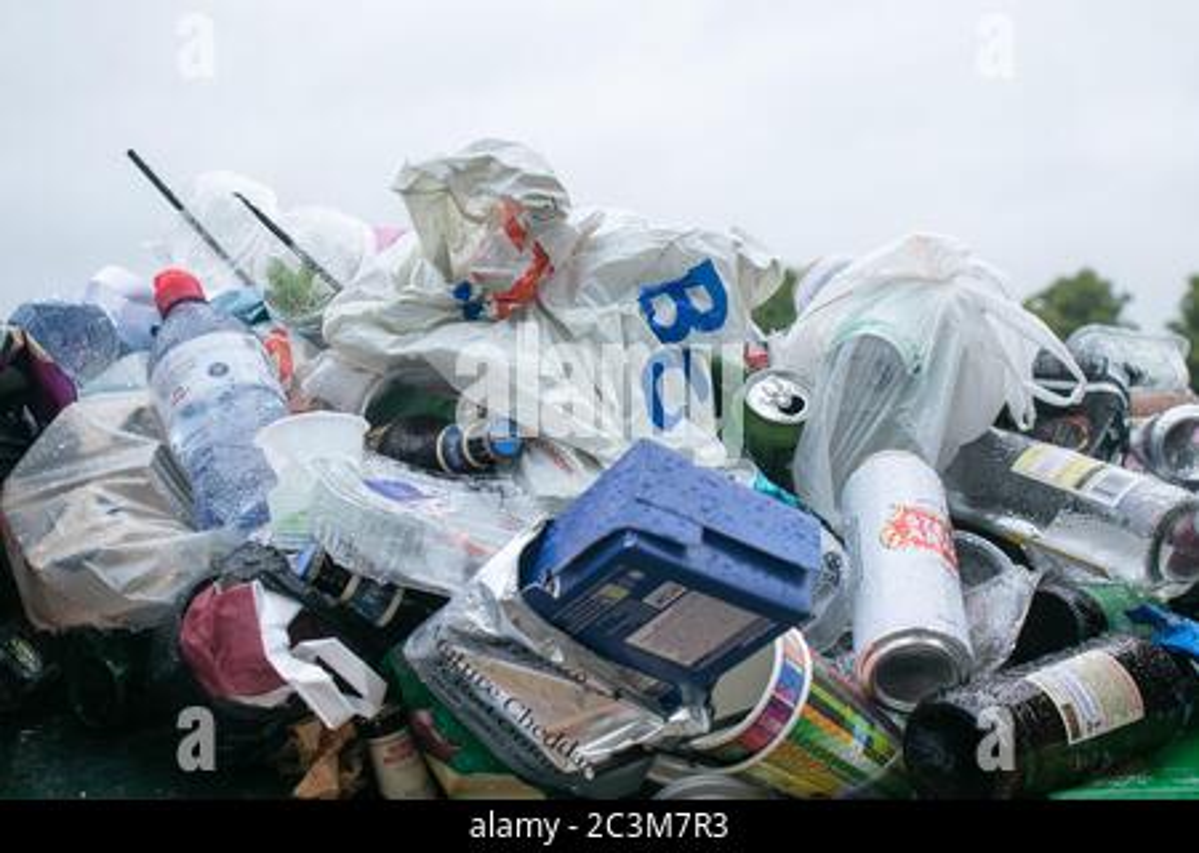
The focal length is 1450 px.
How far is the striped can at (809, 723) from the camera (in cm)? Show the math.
Endpoints: (691, 742), (900, 742)
Actual span ≈ 24.7 cm
Span in the image = 900 − 691 = 209 px
Depth = focal length × actual span ÷ span in the image = 1450 × 24.7 ÷ 209 = 171.4 cm
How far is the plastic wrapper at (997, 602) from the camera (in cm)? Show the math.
Endpoints: (965, 530), (987, 674)
Actual span ≈ 21.0 cm
Span in the image = √((987 − 965)² + (674 − 530)²) = 146 px
Depth = focal length × actual span ÷ span in the image = 1450 × 21.0 ÷ 146 = 208.6 cm
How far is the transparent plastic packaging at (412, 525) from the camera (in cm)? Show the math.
Endpoints: (318, 475), (540, 518)
Actual span ≈ 29.6 cm
Span in the image = √((540 − 318)² + (518 − 475)²) = 226 px
Depth = focal length × actual span ÷ span in the image = 1450 × 29.6 ÷ 226 = 189.9 cm
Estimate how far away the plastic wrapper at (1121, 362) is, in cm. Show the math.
Endpoints: (1066, 344), (1188, 355)
Actual span ≈ 26.0 cm
Span in the image = √((1188 − 1066)² + (355 − 344)²) = 122 px
Depth = focal length × actual span ÷ span in the image = 1450 × 26.0 ÷ 122 = 309.0 cm
